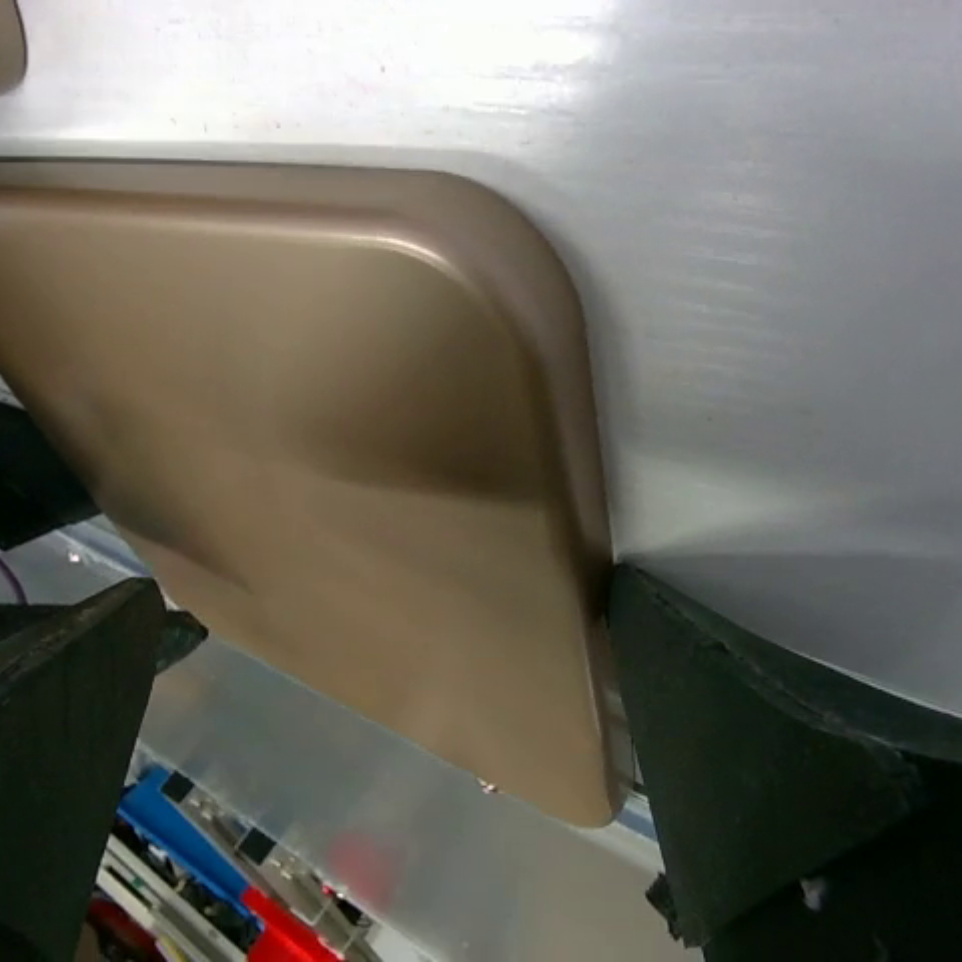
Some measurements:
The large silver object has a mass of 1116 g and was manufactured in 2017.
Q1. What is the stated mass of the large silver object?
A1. 1116 g

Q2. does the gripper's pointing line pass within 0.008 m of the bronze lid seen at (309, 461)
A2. No

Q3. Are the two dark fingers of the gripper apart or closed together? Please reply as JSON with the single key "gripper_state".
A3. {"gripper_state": "apart"}

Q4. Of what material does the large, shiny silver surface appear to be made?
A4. Brushed metal

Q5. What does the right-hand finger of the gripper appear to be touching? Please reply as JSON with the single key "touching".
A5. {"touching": "the edge of a bronze-coloured panel with rounded corners"}

